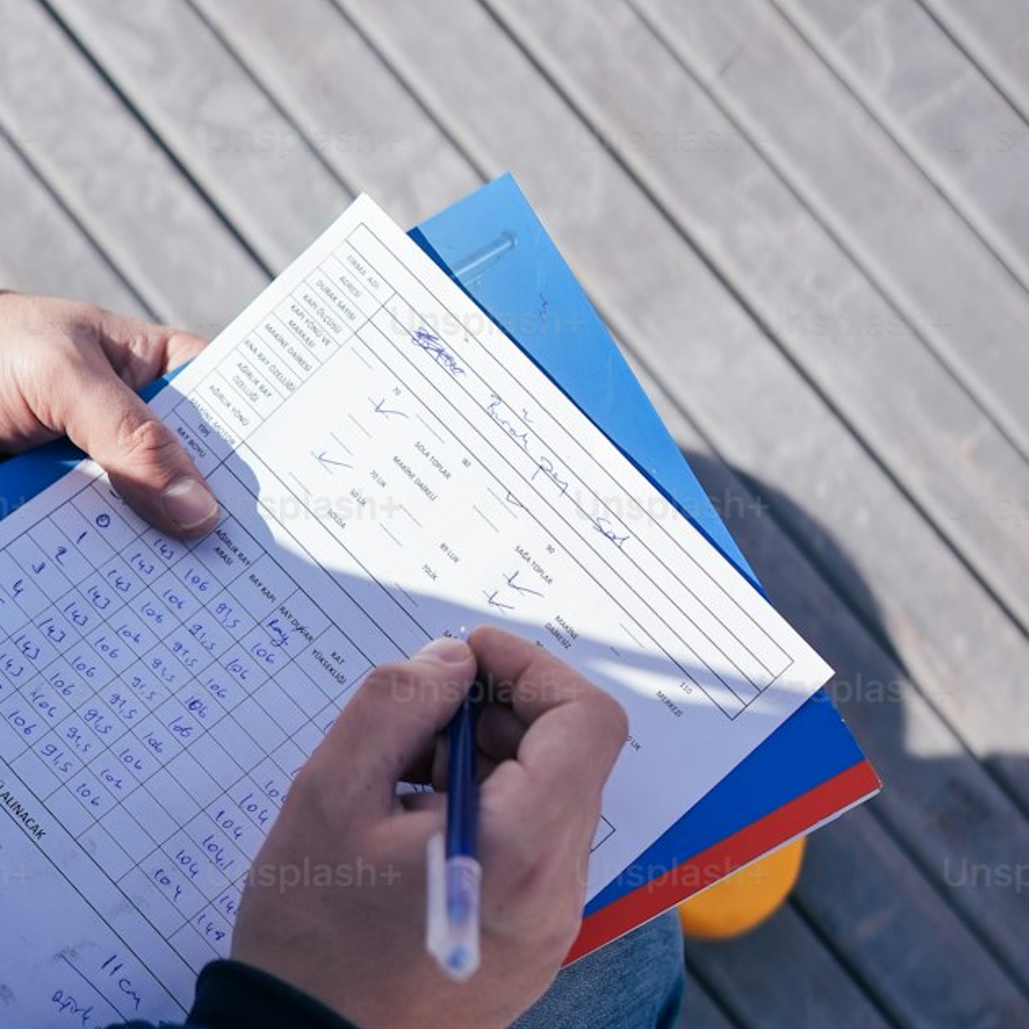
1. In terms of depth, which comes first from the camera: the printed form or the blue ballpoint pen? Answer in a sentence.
Between the printed form and the blue ballpoint pen, the one more in the foreground is the blue ballpoint pen.
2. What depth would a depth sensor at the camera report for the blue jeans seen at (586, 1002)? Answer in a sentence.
The range from the camera to the blue jeans seen at (586, 1002) is 762 mm.
